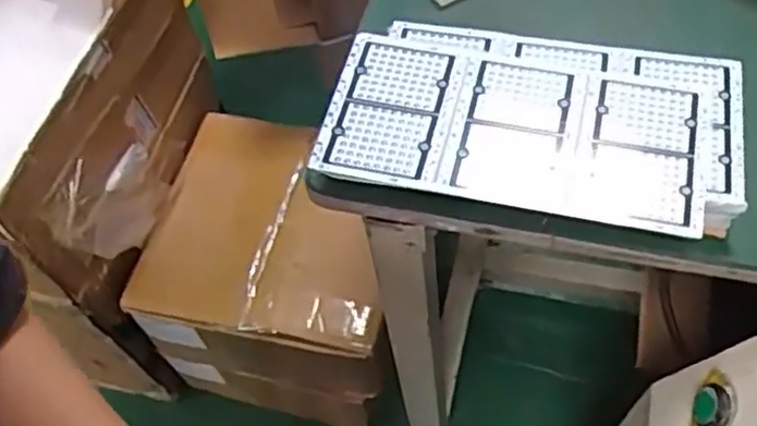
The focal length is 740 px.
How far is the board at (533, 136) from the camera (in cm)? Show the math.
Edge pixels: (327, 106), (706, 169)
True span ≈ 24.9 cm
Span in the image = √((706 - 327)² + (169 - 106)²) = 384 px
Distance = focal length × true span / span in the image = 740 × 24.9 / 384 = 48.0 cm
